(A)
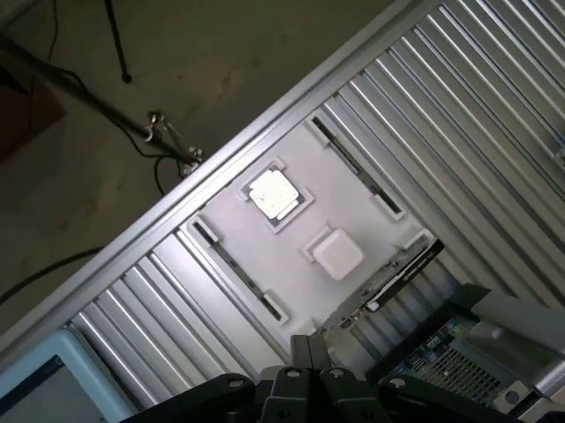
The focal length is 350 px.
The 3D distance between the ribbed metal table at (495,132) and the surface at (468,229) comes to 116mm.
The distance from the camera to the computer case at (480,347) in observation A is 299mm.
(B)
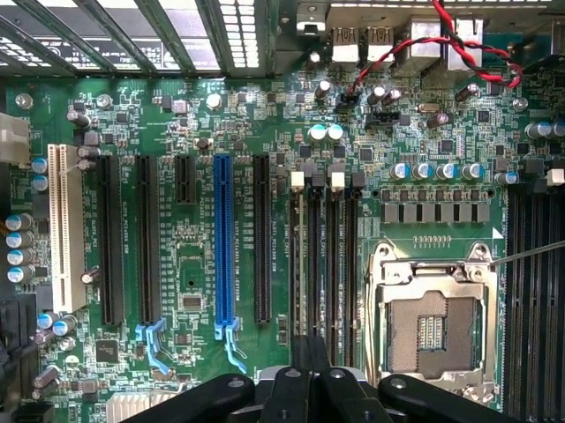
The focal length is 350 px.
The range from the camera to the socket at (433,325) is 196mm.
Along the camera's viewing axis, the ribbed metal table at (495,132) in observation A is 394mm out.
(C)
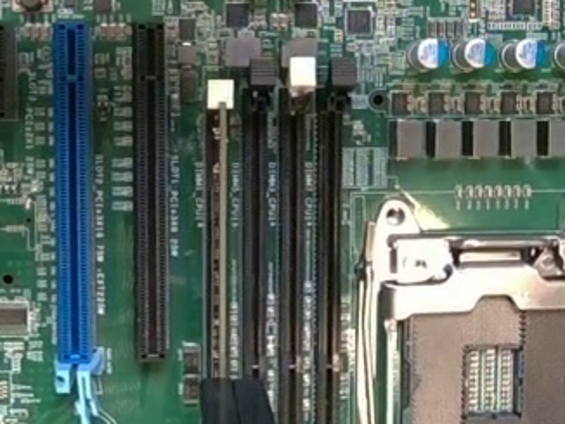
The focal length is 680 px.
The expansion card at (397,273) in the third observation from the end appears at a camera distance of 308mm.
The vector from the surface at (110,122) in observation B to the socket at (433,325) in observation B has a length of 212mm.
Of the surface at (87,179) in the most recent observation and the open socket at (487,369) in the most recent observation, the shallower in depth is the surface at (87,179) in the most recent observation.
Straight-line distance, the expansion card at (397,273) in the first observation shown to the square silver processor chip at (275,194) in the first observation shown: 147mm.
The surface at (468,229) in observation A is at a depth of 390mm.
